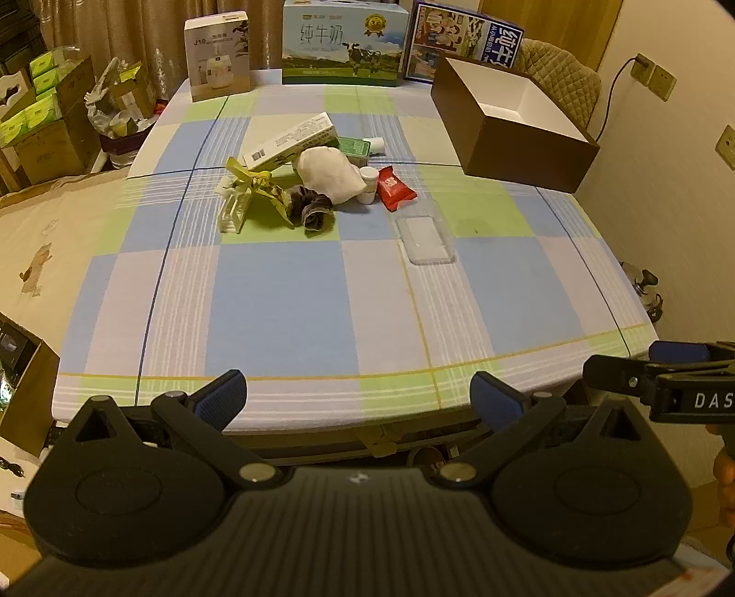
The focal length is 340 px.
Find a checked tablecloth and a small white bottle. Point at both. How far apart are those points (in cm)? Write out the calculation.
Checked tablecloth: pixel (285, 294), depth ≈ 36.1 cm
Small white bottle: pixel (367, 183), depth ≈ 43.0 cm
Difference across the image ≈ 16.9 cm
Depth difference = 43.0 - 36.1 = 6.9 cm
Total distance = √(difference across the image² + depth difference²) = √(16.9² + 6.9²) = 18.3 cm
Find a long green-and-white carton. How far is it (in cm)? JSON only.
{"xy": [289, 142], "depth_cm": 40.8}
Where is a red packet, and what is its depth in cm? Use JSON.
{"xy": [394, 187], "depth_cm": 45.4}
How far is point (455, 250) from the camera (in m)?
0.42
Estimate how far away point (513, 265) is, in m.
0.42
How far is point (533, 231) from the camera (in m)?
0.47
